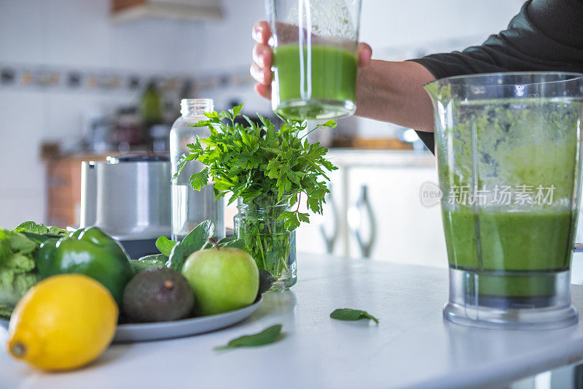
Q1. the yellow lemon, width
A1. 8.1 centimeters

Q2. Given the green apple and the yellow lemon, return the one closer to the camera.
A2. The yellow lemon

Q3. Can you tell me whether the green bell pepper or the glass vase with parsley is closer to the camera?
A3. The green bell pepper

